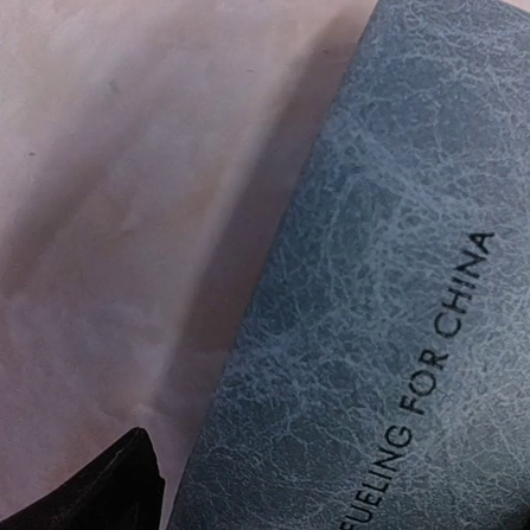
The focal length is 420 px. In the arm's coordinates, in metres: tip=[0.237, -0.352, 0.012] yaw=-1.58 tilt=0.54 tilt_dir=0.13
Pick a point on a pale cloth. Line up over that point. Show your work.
Pale cloth: pixel (139, 103)
Where the gripper would land: (333, 453)
Error right in the picture ≈ -0.054 m
Error up in the picture ≈ 0.095 m
Picture right, in the arm's axes = (cos(yaw), sin(yaw)) = (cos(-1.58), sin(-1.58)) = (-0.009, -1.000)
Picture up, in the arm's axes = (-sin(yaw), cos(yaw)) = (1.000, -0.009)
Move = error right × picture right + error up × picture up = -0.054 × (-0.009, -1.000) + 0.095 × (1.000, -0.009) = (0.095, 0.053) m
New position = tip + move = (0.237, -0.352) + (0.095, 0.053) = (0.332, -0.299) m
Length of the move = √(0.095² + 0.053²) = 0.109 m
Already lined up (within 0.02 m)? 0.109 ≥ 0.02, so no
